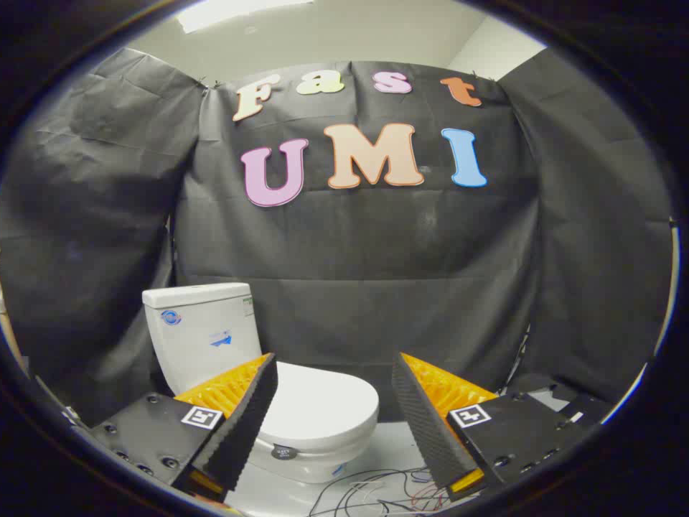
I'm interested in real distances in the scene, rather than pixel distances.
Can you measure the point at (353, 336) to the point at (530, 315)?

~0.745 m

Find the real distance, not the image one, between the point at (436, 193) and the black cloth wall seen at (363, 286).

~0.470 m

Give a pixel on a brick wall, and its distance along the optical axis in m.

Not in frame

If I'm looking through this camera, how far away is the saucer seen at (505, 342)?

Not found

